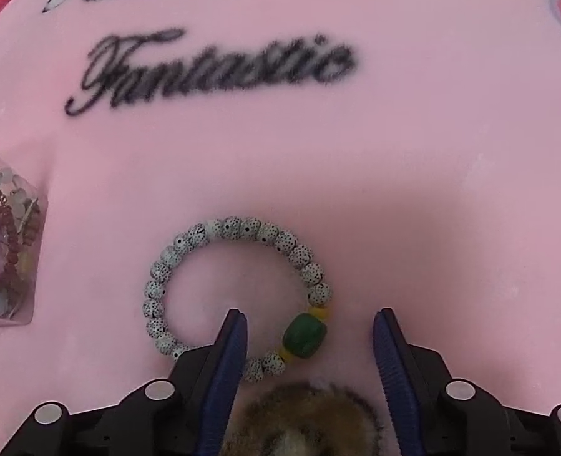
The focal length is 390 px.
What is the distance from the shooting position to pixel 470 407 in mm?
66

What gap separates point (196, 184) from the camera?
0.498 feet

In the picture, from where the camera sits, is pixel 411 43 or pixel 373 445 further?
pixel 411 43

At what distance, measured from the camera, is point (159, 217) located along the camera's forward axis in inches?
5.95

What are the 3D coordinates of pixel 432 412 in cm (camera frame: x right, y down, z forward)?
(3.1, 3.9, 7.0)

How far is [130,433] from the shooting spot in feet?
0.208

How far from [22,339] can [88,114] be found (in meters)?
0.121

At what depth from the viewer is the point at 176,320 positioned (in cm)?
13.6

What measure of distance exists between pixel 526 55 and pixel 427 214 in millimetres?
94

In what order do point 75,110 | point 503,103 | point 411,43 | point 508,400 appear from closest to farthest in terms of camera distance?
point 508,400
point 503,103
point 411,43
point 75,110

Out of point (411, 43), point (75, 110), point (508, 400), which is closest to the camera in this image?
point (508, 400)

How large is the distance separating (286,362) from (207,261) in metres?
0.047

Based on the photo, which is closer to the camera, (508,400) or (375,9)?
(508,400)

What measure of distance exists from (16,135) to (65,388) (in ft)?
0.534

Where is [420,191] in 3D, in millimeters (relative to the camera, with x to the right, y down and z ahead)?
(49, -13, 127)

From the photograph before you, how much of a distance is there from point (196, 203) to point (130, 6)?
0.153 metres

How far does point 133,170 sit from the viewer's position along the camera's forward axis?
16.3cm

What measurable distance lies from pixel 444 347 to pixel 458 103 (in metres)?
0.092

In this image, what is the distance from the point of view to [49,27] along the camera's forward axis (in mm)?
224

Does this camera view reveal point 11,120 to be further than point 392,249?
Yes

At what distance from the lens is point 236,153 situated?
15.2 centimetres

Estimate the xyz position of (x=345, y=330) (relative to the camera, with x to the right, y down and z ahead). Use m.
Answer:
(0.021, 0.033, 0.120)

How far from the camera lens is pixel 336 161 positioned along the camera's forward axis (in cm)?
13.9
